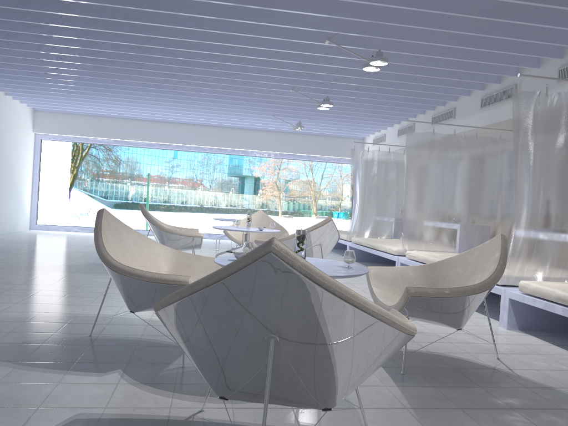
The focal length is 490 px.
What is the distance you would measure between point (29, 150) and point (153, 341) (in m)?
8.56

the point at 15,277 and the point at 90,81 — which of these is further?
the point at 90,81

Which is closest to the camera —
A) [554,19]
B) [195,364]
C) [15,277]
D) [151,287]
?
[195,364]

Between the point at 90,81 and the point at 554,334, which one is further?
the point at 90,81

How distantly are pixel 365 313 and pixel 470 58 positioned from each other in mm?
4485

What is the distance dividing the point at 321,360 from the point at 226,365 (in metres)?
0.29

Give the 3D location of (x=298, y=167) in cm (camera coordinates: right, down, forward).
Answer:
(38, -118, 1269)

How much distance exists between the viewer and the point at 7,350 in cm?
255

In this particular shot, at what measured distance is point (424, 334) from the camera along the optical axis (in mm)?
3471

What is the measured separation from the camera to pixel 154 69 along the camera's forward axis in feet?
20.6

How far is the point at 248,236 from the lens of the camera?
19.4 feet

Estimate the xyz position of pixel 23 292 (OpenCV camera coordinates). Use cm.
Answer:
(-212, 65, 400)

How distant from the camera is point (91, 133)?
10.2m

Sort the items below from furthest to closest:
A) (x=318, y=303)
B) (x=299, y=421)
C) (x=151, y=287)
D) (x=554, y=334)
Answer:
(x=554, y=334), (x=151, y=287), (x=299, y=421), (x=318, y=303)

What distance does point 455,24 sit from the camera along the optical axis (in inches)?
169

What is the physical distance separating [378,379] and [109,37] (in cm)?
447

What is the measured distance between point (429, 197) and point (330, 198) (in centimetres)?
681

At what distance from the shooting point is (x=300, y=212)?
41.8 feet

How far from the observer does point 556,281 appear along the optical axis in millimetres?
3911

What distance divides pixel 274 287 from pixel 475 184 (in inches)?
214

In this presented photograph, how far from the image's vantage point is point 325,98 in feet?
21.9

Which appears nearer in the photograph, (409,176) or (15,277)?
(15,277)

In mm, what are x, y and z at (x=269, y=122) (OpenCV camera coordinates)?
(-289, -1786, 9685)
